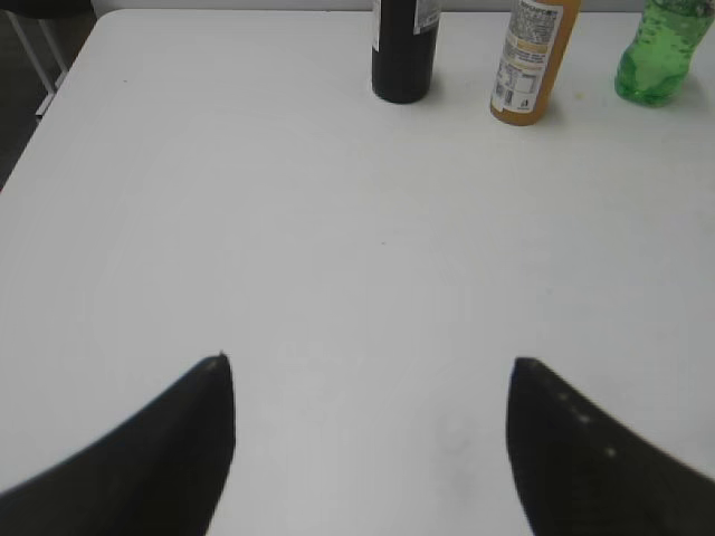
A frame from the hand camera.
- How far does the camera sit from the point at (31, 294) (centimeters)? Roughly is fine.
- 40 cm.
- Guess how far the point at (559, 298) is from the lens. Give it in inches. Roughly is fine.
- 16 in.
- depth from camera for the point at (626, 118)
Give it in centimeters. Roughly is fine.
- 54 cm.
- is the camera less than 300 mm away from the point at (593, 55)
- No.
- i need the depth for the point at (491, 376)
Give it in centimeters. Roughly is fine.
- 36 cm.
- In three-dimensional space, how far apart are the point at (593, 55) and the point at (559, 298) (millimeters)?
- 347 mm.
